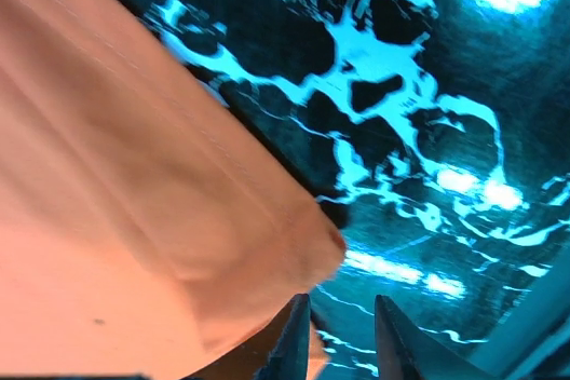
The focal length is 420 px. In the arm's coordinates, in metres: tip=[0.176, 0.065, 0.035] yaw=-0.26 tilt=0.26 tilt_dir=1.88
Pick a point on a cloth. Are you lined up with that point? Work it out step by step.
Cloth: pixel (155, 236)
Spot straight below the gripper: (352, 256)
Offset right in the image ≈ -0.075 m
Offset up in the image ≈ 0.011 m
Image right, in the arm's axes = (cos(yaw), sin(yaw)) = (cos(-0.26), sin(-0.26)) = (0.966, -0.257)
Image up, in the arm's axes = (-sin(yaw), cos(yaw)) = (0.257, 0.966)
Move = offset right × image right + offset up × image up = -0.075 × (0.966, -0.257) + 0.011 × (0.257, 0.966) = (-0.070, 0.030) m
New position = tip + move = (0.176, 0.065) + (-0.070, 0.030) = (0.106, 0.095) m
Length of the move = √((-0.070)² + 0.030²) = 0.076 m
Lined up (within 0.02 m)? 0.076 ≥ 0.02, so no
